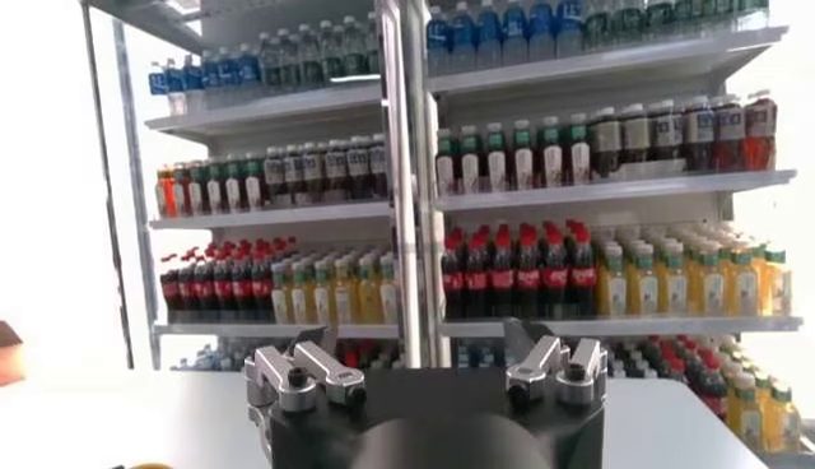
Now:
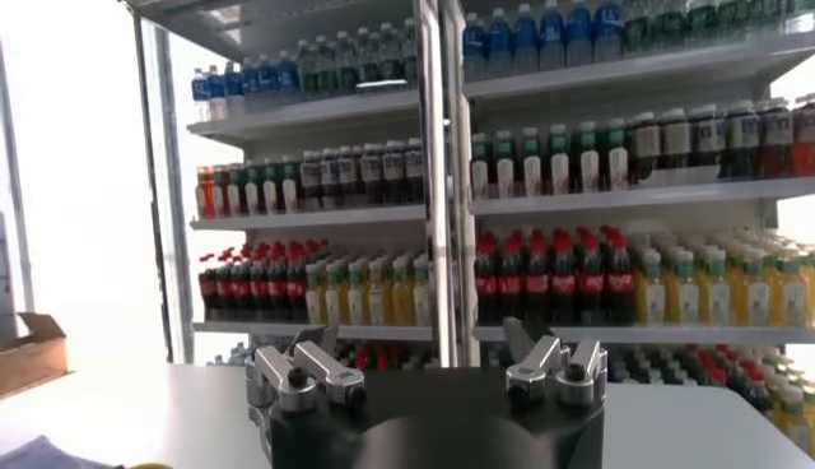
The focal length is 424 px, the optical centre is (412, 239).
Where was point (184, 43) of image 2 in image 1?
[140, 35]
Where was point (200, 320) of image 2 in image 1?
[163, 322]
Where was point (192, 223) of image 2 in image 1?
[152, 222]
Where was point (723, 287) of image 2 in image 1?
[681, 279]
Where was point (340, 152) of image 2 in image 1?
[304, 148]
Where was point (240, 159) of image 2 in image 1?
[203, 156]
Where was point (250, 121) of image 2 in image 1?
[211, 117]
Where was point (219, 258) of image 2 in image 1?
[182, 258]
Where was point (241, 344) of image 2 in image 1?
[208, 346]
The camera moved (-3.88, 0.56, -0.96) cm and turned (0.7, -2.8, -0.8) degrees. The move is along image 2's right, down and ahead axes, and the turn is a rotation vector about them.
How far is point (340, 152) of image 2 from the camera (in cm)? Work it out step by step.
Same point in image 1: (304, 148)
Lens distortion: small
Corrected for the turn = (304, 148) rotated by (-0.7, 2.8, 0.8) degrees = (327, 153)
Disparity in x = 327 − 340 = -13 px
Pixels from centre = 327 − 412 = -85 px
Depth = (focal length × move right − pixels from centre × move ahead) / disparity = (424 × (-3.88) − (-85) × (-0.96)) / (-13) = (-1645.12 − 81.6) / (-13) = -1726.72 / (-13) = 132.8 cm
